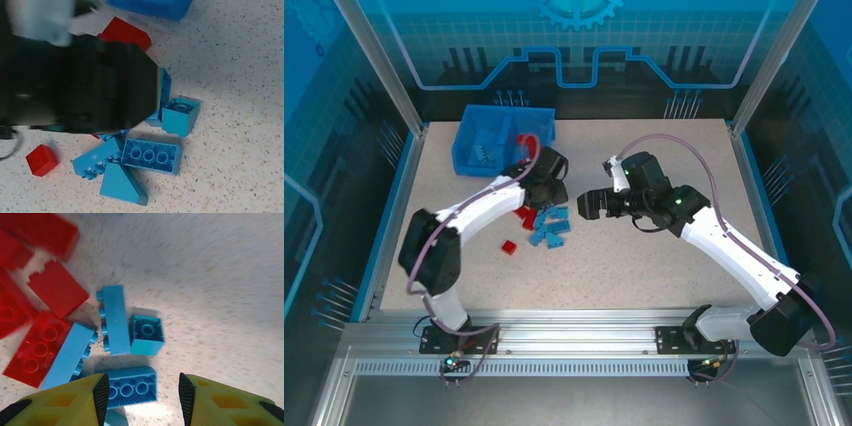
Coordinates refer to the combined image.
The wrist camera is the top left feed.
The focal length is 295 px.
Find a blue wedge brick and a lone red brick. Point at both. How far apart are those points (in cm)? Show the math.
Blue wedge brick: pixel (122, 184), depth: about 32.6 cm
Lone red brick: pixel (41, 160), depth: about 39.5 cm
Gap in the image plane: about 11.0 cm
Depth gap = 39.5 - 32.6 = 6.9 cm
Straight-line distance = sqrt(gap in the image plane^2 + depth gap^2) = sqrt(11.0^2 + 6.9^2) = 13.0 cm
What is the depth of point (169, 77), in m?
0.362
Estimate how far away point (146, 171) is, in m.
0.351
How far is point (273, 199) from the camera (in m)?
0.286
